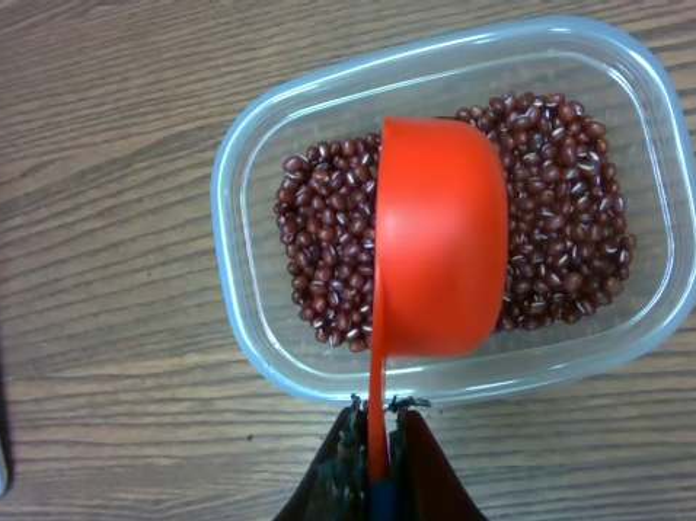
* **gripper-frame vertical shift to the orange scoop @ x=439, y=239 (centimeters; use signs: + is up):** 3.6
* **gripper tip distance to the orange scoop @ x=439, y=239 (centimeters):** 4.0
